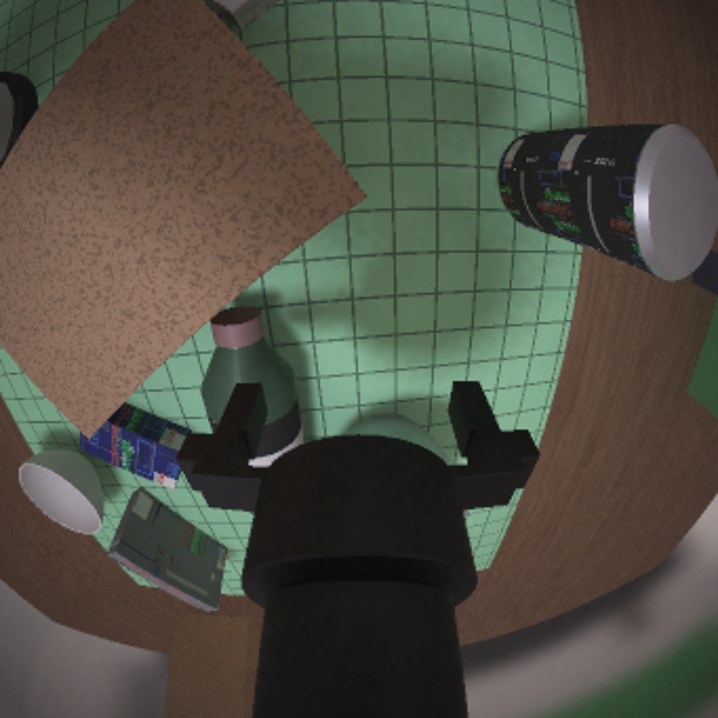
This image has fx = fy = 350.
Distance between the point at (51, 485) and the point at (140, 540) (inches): 4.9
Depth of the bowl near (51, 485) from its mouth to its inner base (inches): 1.9
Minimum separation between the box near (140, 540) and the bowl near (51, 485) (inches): 0.6
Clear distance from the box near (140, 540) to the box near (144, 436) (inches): 2.1
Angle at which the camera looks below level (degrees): 61
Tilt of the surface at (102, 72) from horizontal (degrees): 0
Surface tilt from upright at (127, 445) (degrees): 89
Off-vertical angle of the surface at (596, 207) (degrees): 0
